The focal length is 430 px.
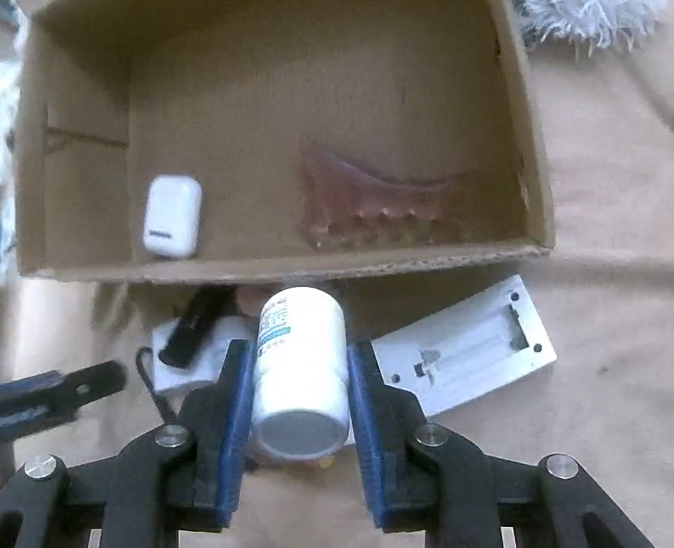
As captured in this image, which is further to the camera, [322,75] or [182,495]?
[322,75]

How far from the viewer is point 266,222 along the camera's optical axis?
0.263 metres

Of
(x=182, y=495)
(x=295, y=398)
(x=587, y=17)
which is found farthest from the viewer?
(x=587, y=17)

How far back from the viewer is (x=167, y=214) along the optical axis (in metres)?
0.274

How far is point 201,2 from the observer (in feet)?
0.795

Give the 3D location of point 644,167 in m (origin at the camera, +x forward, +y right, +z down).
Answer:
(0.182, 0.163, -0.052)

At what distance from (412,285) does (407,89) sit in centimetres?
11.0

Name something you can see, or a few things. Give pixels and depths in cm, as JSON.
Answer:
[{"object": "cardboard box", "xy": [517, 53], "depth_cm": 11.6}, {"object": "white bottle", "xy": [302, 370], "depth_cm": 10.5}]

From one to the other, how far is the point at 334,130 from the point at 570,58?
0.156 meters

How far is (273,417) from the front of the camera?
3.88 inches

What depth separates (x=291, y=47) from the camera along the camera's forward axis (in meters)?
0.252

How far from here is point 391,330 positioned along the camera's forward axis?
0.216m

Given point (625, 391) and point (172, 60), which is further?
point (172, 60)

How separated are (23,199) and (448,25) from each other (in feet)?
0.927

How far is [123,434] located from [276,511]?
0.426 ft

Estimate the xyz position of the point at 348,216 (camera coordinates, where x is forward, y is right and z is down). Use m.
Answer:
(0.238, 0.007, -0.031)

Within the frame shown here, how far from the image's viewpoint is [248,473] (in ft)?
0.728

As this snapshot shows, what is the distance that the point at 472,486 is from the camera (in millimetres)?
67
